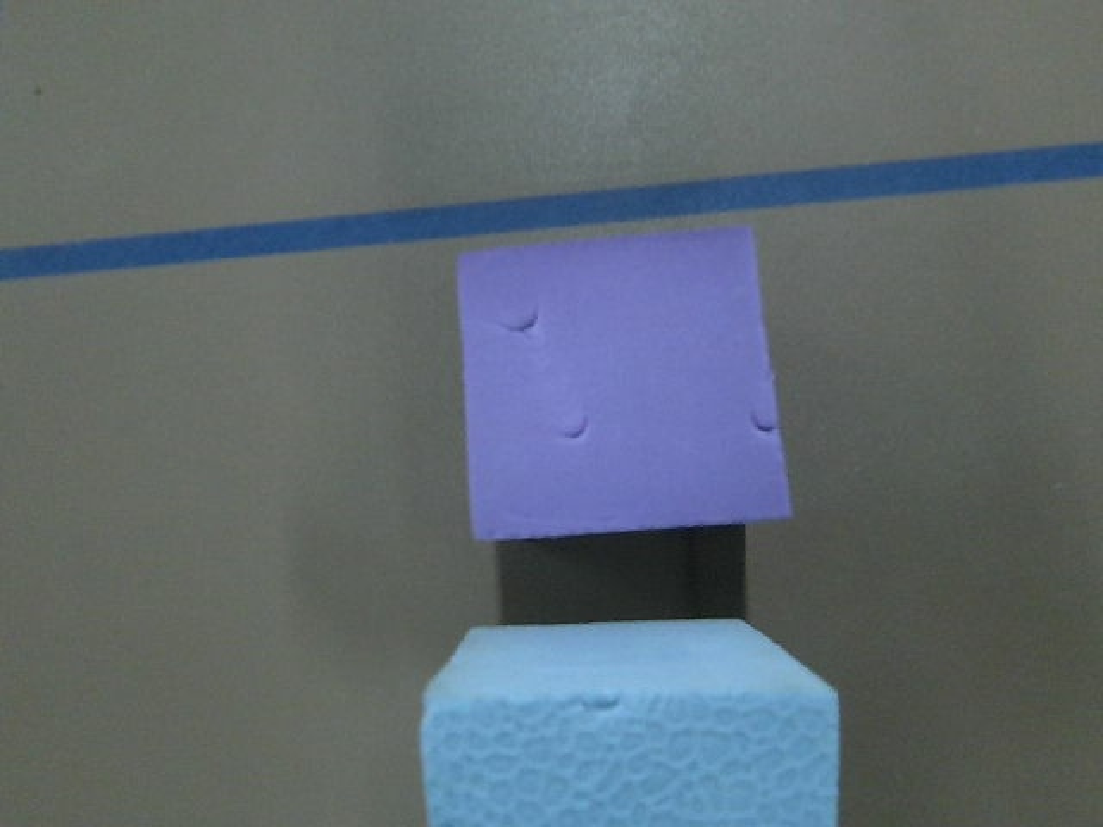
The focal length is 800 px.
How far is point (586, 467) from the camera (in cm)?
15.4
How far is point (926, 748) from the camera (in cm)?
19.9
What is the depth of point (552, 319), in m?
0.160
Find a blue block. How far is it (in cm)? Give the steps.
Position in the image: (652, 722)
Edges: (423, 723), (838, 723)
Apparent size = 838 - 423 = 415 px
True size ≈ 6.0 cm
Distance from the camera = focal length * true size / apparent size = 800 * 6.0 / 415 = 11.6 cm
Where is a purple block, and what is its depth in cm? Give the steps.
Position in the image: (617, 379)
Edges: (466, 399), (772, 371)
Apparent size = sqrt((772 - 466)^2 + (399 - 371)^2) = 307 px
True size ≈ 6.0 cm
Distance from the camera = focal length * true size / apparent size = 800 * 6.0 / 307 = 15.6 cm
